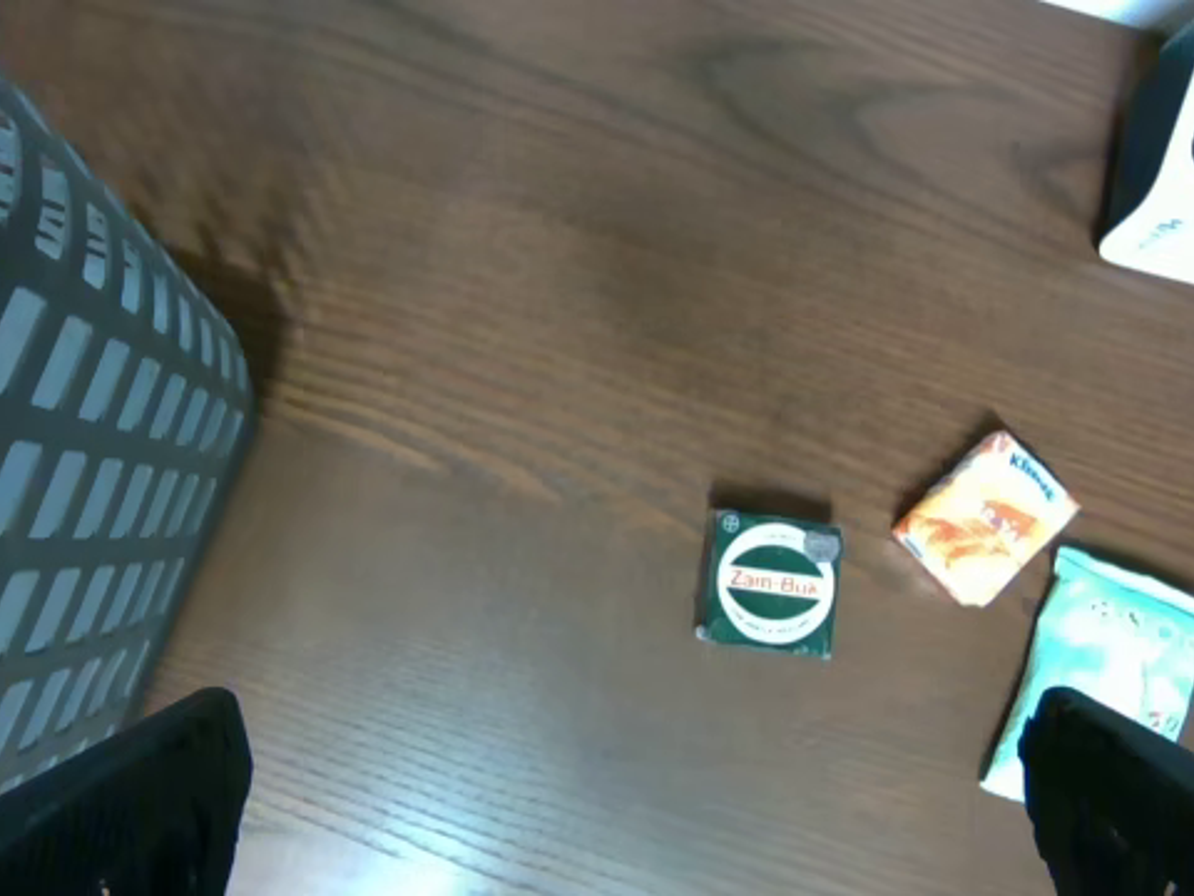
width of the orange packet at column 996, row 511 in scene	0.076 metres
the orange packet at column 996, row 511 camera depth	0.393 metres
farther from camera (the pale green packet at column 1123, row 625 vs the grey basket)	the pale green packet
